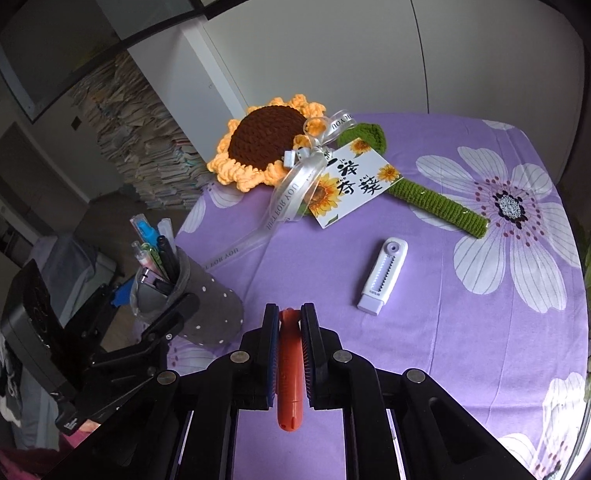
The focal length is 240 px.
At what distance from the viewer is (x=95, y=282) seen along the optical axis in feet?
3.41

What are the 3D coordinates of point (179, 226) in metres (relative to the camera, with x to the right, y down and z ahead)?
(-0.686, -0.086, 1.307)

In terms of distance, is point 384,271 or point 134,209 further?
point 134,209

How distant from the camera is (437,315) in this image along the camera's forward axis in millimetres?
181

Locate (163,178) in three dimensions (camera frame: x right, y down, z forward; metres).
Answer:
(-0.738, -0.355, 1.180)

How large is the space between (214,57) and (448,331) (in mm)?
793

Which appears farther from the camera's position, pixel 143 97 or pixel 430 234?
pixel 143 97

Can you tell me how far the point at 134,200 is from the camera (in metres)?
1.81

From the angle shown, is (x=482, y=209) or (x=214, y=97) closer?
(x=482, y=209)

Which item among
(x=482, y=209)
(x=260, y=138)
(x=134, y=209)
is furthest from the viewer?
(x=134, y=209)

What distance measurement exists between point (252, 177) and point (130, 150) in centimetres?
122.4

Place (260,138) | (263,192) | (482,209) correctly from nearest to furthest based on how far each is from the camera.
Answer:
(482,209)
(260,138)
(263,192)

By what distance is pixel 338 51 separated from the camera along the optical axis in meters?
0.45

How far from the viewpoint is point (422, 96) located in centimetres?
48.0

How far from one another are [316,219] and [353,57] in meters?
0.47

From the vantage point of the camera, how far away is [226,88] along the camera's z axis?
1.950 feet

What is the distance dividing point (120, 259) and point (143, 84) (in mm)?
1240

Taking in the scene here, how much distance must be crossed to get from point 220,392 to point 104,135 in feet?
5.07

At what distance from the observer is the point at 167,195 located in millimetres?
1330

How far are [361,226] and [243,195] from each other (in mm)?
198

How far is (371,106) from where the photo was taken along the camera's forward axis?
1.843 feet

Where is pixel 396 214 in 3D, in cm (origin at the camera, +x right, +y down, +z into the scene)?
(11.5, -2.9, 25.5)

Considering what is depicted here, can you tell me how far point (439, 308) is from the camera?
0.602 ft
